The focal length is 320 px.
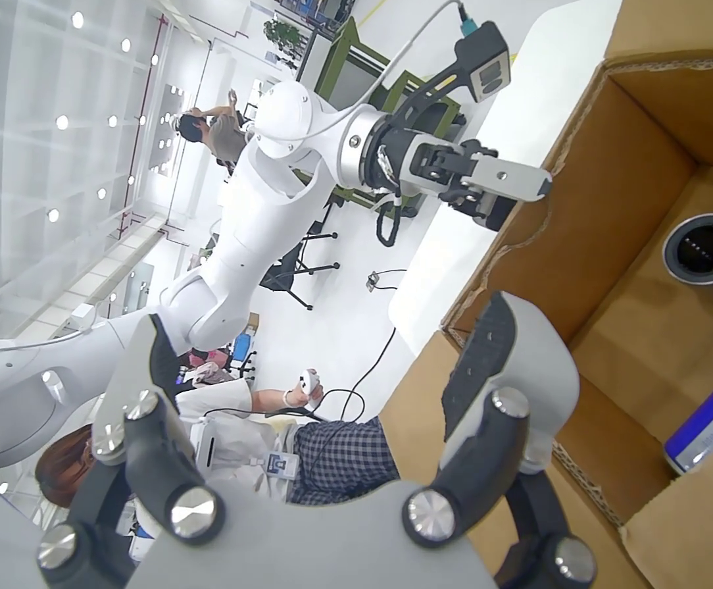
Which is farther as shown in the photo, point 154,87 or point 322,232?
point 154,87

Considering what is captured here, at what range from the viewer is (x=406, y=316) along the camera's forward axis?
2.081 ft

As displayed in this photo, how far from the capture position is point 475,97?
11.33 inches

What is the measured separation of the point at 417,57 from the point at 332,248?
5.128 feet

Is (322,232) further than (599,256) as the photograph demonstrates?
Yes

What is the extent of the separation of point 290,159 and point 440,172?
15.7 cm

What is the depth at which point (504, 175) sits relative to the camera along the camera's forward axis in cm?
21.8

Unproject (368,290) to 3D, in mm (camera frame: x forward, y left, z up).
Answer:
(2005, -64, 31)

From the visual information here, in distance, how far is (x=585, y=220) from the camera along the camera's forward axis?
258mm

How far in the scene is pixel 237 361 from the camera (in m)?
4.12

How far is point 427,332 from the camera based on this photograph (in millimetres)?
572

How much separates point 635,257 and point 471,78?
220 millimetres

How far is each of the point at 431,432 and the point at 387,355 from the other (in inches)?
55.30

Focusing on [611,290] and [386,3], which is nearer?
[611,290]

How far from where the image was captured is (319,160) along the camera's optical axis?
31.4cm

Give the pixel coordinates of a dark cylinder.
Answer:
(704, 252)

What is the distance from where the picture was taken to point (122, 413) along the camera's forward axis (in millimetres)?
75

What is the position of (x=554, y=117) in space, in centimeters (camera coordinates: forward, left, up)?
(42.8, -26.8, 24.1)
